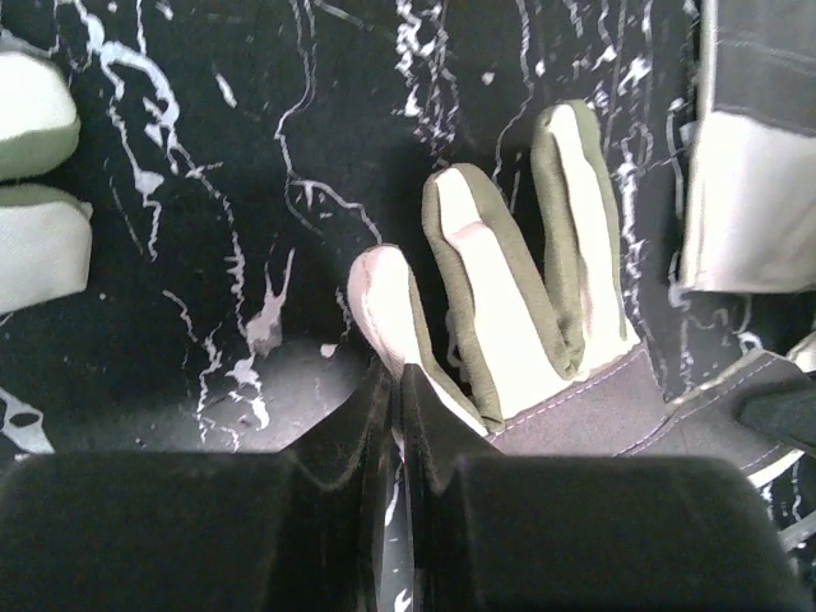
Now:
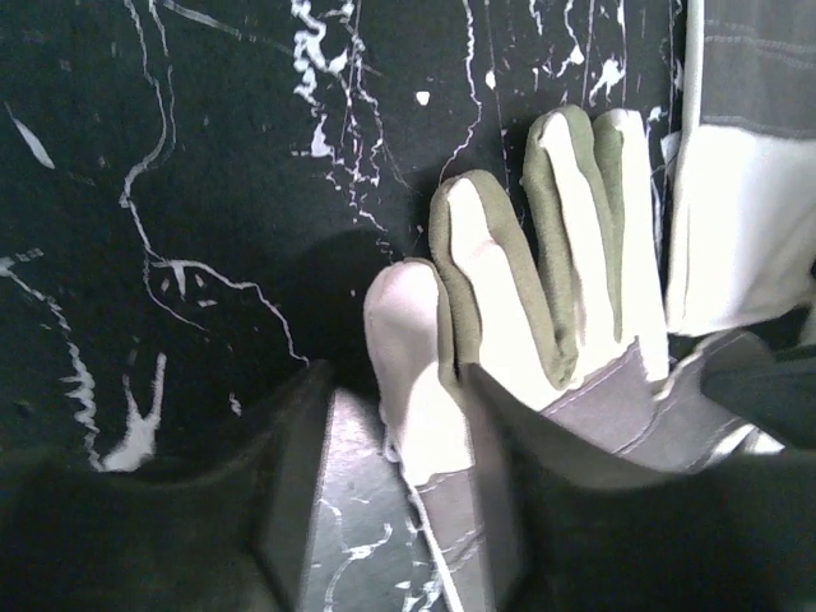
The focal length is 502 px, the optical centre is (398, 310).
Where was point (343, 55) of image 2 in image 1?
[432, 42]
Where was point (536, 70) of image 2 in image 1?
[575, 63]
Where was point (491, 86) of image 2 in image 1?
[540, 73]
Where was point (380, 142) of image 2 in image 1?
[456, 108]
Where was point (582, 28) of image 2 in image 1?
[614, 33]
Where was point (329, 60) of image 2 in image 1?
[422, 45]
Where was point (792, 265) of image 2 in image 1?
[802, 248]
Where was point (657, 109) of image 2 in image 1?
[677, 100]
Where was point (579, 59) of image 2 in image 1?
[611, 56]
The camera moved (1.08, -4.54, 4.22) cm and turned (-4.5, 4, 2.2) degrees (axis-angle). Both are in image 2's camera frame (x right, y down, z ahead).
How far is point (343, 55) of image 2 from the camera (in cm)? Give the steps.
In image 1: (432, 42)
Lens distortion: small
Without the rotation = (432, 42) rotated by (4.5, -4, -2.2) degrees = (386, -11)
Shift in y = -11 - 55 = -66 px
Pixels from centre = -11 - 310 = -321 px
Depth = (focal length * move down - pixels from centre * move ahead) / shift = (502 * (-4.54) - (-321) * 4.22) / (-66) = (-2279.08 - (-1354.62)) / (-66) = -924.46 / (-66) = 14.0 cm
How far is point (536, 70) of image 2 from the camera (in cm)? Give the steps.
In image 1: (575, 63)
Lens distortion: small
Without the rotation = (575, 63) rotated by (4.5, -4, -2.2) degrees = (533, 12)
Shift in y = 12 - 70 = -58 px
Pixels from centre = 12 - 310 = -298 px
Depth = (focal length * move down - pixels from centre * move ahead) / shift = (502 * (-4.54) - (-298) * 4.22) / (-58) = (-2279.08 - (-1257.56)) / (-58) = -1021.52 / (-58) = 17.6 cm
